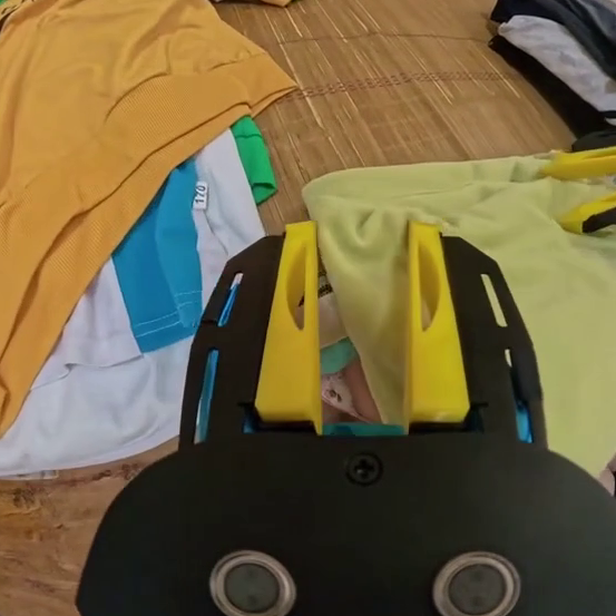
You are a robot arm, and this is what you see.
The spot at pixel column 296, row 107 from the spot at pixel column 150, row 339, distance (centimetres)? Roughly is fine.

24 cm

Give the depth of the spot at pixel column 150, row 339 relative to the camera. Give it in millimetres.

210 mm

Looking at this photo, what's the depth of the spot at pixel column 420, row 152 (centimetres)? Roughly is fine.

26 cm

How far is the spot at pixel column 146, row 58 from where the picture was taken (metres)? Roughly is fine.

0.20 m

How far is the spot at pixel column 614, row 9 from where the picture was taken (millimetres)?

158 mm

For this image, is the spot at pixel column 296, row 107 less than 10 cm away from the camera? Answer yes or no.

no

